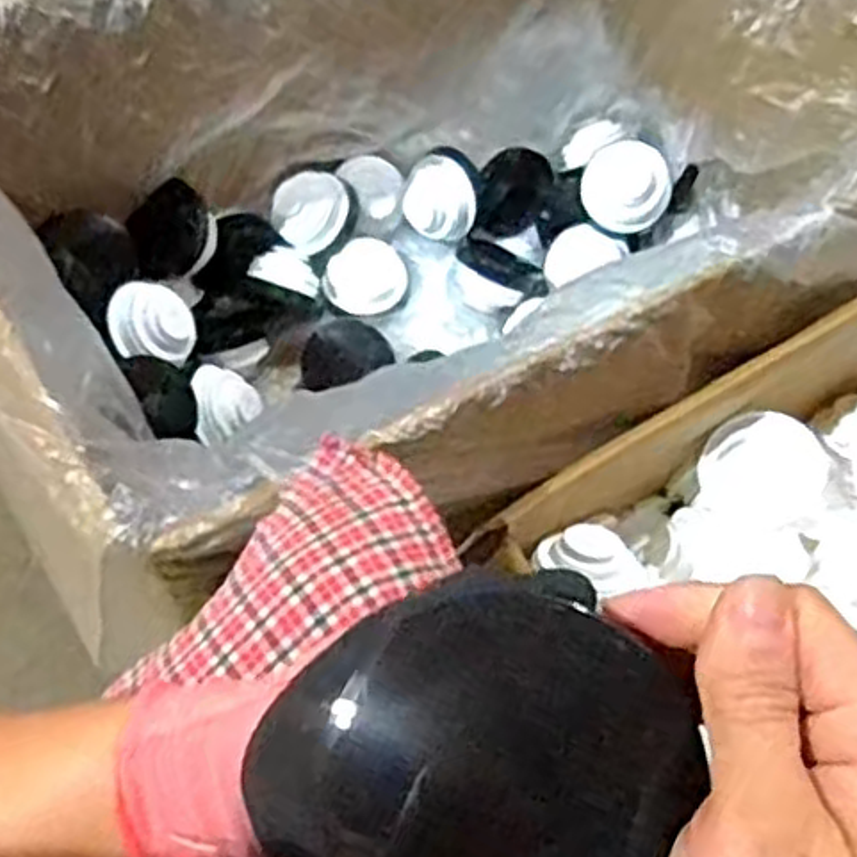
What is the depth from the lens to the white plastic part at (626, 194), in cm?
97.4
